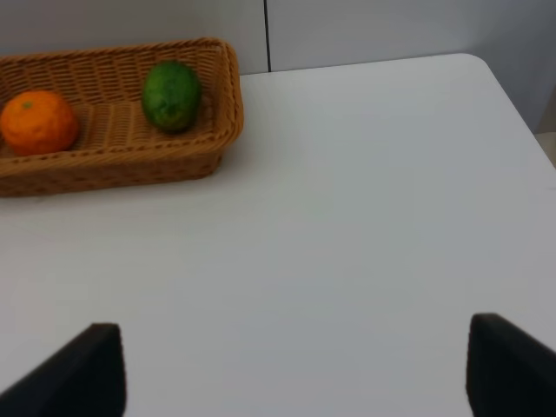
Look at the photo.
To stop the orange at pixel <39, 123> from being pushed sideways into the green lime-like fruit at pixel <170, 100>, which side of the orange at pixel <39, 123> should a stopper go on, left or right, as the camera sees it? -> right
From the camera's view, is the claim 'the green lime-like fruit at pixel <170, 100> is not right of the orange at pixel <39, 123>' mistaken? -> yes
